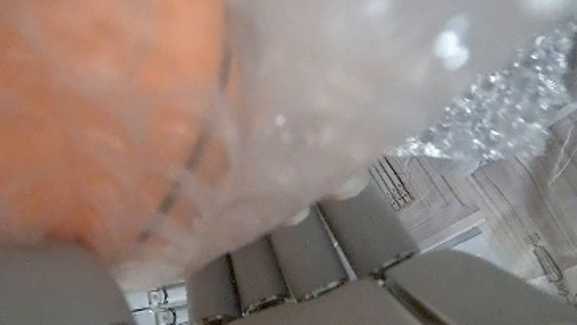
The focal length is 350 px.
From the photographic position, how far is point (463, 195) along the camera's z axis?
1.973 feet

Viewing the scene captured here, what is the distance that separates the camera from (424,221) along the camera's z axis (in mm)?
643

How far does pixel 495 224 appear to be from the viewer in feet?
1.897

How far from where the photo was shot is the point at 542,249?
53.6 cm

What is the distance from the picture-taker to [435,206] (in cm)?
63.0

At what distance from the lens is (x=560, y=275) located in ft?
1.711

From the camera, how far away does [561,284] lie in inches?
20.51
